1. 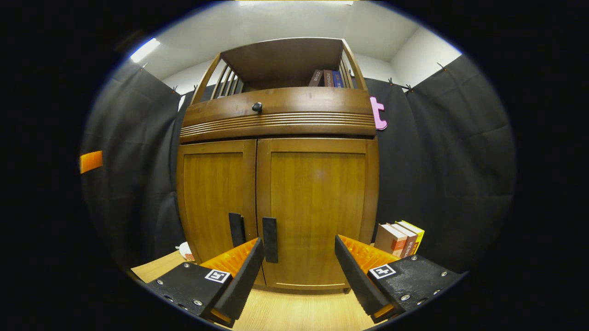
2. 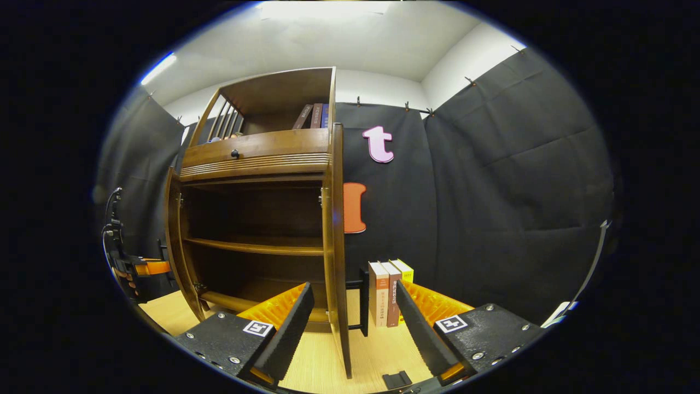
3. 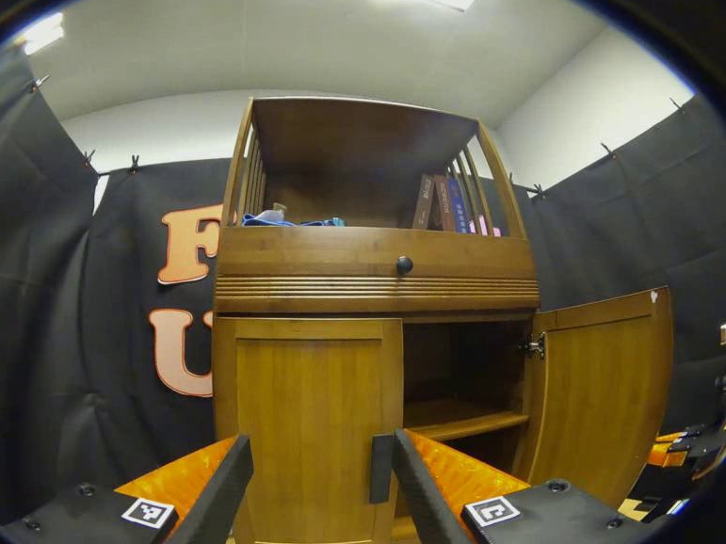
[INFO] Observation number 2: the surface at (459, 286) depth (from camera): 772 mm.
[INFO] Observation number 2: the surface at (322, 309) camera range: 517 mm.
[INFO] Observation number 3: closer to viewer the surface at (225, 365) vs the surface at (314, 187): The surface at (225, 365).
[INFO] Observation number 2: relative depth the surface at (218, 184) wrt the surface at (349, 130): -660 mm.
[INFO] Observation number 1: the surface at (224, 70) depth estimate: 579 mm.
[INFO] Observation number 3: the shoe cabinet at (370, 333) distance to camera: 425 mm.
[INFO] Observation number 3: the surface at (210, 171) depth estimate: 1061 mm.
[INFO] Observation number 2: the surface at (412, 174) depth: 1102 mm.
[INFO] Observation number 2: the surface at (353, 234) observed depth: 1023 mm.
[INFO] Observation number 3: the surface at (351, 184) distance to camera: 954 mm.
